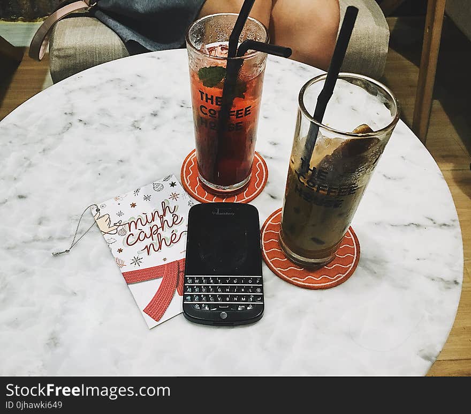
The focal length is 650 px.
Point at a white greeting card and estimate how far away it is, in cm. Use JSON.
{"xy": [150, 244], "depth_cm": 58.0}
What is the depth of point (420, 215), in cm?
60.4
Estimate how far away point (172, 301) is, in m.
0.542
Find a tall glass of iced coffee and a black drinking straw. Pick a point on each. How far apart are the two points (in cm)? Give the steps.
Tall glass of iced coffee: pixel (332, 164), depth ≈ 48.8 cm
Black drinking straw: pixel (328, 84), depth ≈ 45.7 cm
Offset in the image plane ≈ 5.4 cm
Depth offset = 48.8 - 45.7 = 3.1 cm
Total distance = √(offset in the image plane² + depth offset²) = √(5.4² + 3.1²) = 6.2 cm
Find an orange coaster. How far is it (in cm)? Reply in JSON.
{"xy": [300, 273], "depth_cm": 56.2}
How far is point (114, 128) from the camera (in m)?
0.670
